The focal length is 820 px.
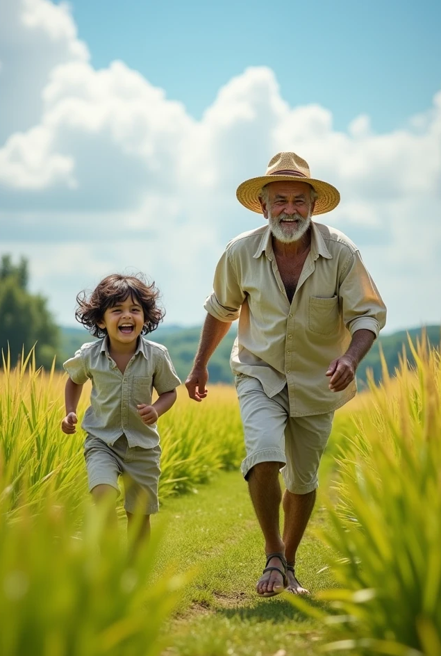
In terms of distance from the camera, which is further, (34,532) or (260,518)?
(260,518)

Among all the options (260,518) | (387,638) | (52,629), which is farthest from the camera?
(260,518)

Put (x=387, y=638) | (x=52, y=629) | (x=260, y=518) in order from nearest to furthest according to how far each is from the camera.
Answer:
1. (x=52, y=629)
2. (x=387, y=638)
3. (x=260, y=518)

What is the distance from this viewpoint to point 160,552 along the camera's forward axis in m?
6.08

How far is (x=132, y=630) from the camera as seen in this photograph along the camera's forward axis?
7.36 ft

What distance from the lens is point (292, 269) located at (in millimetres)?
5331

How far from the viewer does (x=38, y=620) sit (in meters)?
2.09

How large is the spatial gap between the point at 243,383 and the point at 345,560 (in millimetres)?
1307

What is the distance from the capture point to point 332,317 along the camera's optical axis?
5291 millimetres

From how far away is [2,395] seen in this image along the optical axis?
19.1 ft

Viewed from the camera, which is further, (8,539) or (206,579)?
(206,579)

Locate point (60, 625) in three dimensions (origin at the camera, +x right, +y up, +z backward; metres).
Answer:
(-0.41, -0.76, -2.11)

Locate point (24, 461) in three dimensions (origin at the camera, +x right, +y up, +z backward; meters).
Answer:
(-1.28, -0.88, -5.39)

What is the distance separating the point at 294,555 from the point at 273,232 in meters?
2.13

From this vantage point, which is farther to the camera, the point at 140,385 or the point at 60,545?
the point at 140,385

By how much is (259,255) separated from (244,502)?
464 cm

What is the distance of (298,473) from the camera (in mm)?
5391

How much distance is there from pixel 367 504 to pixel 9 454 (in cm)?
310

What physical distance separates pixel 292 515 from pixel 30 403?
83.8 inches

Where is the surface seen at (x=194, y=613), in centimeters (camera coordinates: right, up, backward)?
(-14, -155, -447)

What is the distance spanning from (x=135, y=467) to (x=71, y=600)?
2.89m

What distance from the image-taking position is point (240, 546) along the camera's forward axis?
21.5 feet

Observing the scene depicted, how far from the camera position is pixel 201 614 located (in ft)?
14.4
